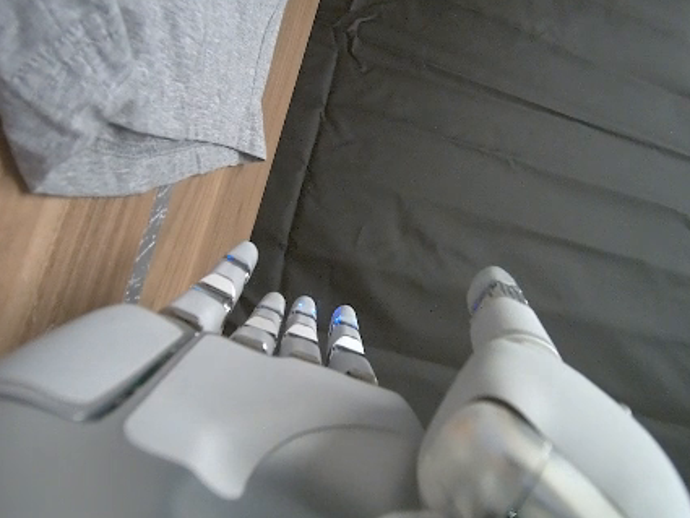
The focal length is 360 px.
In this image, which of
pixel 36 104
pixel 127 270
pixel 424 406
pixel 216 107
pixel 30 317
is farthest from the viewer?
pixel 424 406

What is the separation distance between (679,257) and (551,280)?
0.197 m

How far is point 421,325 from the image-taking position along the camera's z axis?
1.650 feet

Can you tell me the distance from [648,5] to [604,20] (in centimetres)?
7.8

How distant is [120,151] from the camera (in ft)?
0.578

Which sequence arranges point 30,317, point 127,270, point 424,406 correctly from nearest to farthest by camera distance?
point 30,317, point 127,270, point 424,406

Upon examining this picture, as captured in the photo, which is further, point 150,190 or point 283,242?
point 283,242

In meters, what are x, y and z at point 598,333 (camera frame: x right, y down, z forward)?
(0.363, 0.100, 0.521)

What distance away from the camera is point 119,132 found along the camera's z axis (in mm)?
170

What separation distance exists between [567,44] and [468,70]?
16.3 cm

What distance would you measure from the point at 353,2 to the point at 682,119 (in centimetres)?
52.8

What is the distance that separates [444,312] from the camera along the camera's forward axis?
19.98 inches

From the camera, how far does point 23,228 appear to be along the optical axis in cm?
13.1

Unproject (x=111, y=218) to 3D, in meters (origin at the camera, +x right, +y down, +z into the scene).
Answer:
(-0.122, -0.019, 0.185)

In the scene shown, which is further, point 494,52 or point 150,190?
point 494,52

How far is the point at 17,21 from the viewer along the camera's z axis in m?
0.098

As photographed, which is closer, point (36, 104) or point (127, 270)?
point (36, 104)

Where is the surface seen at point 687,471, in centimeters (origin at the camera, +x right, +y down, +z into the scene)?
(47.9, 27.6, 50.7)

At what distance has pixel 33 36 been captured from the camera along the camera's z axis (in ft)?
0.333

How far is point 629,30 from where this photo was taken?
57.7 cm

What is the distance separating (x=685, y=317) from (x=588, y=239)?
0.174m

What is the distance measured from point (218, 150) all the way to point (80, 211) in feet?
0.496

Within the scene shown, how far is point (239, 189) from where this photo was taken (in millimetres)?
409
